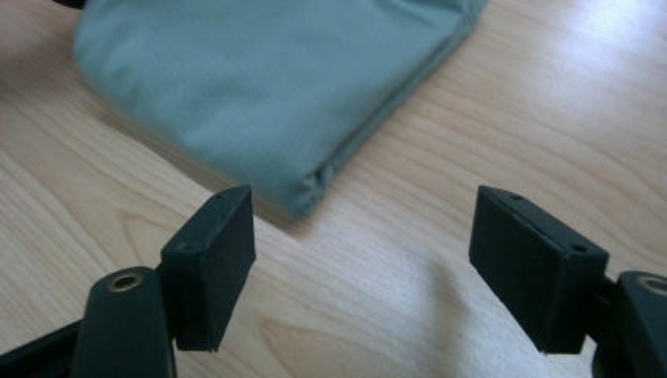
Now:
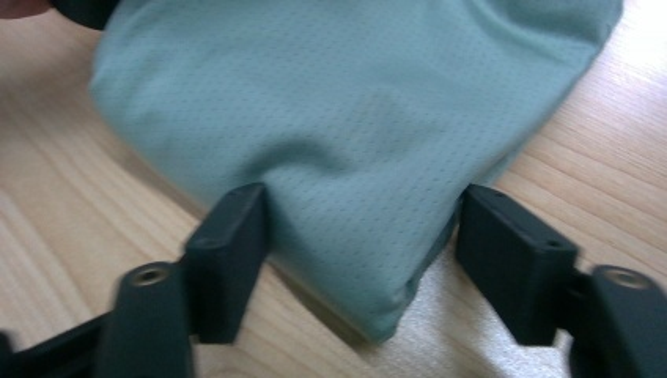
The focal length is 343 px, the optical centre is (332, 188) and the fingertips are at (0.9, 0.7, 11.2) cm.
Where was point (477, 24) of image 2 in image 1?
[373, 1]
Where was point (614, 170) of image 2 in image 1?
[477, 103]
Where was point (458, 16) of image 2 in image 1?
out of view
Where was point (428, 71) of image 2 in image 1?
[334, 36]
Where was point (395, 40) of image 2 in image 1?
[309, 15]
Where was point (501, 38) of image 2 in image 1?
[390, 9]
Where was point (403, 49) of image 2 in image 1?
[315, 21]
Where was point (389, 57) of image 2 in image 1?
[304, 27]
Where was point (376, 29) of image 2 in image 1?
[294, 7]
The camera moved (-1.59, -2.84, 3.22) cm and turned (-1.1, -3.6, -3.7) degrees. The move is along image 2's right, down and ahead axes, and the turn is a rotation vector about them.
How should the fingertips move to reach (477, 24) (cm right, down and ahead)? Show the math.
In image 1: (373, 1)
Lens distortion: small
Corrected for the turn = (373, 1) rotated by (1.1, 3.6, 3.7) degrees = (408, -6)
Disparity in x = 408 − 477 = -69 px
Pixels from centre = 408 − 332 = 76 px
Depth = (focal length × move right − pixels from centre × move ahead) ÷ disparity = (343 × (-1.59) − 76 × 3.22) ÷ (-69) = (-545.37 − 244.72) ÷ (-69) = -790.09 ÷ (-69) = 11.5 cm
Right of the camera = (x − centre x) × depth ÷ focal length = (477 − 332) × 11.5 ÷ 343 = 4.9 cm
Down from the camera = (y − centre y) × depth ÷ focal length = (24 − 188) × 11.5 ÷ 343 = -5.5 cm
Offset = (right, down, depth) − fingertips = (4.9, -5.5, 11.5) − (0.9, 0.7, 11.2) = (4.0, -6.2, 0.3) cm
Would closing now pinch that exact spot? no
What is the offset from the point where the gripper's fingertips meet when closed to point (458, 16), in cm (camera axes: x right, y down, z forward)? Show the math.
In image 1: out of view, so can't triangulate
Depth ≈ 11.5 cm
Right of the camera = (x − centre x) × depth ÷ focal length = (458 − 332) × 11.5 ÷ 343 = 4.2 cm
Down from the camera = (y − centre y) × depth ÷ focal length = (16 − 188) × 11.5 ÷ 343 = -5.8 cm
Offset = (right, down, depth) − fingertips = (4.2, -5.8, 11.5) − (0.9, 0.7, 11.2) = (3.3, -6.5, 0.3) cm
Would closing now pinch that exact spot? no
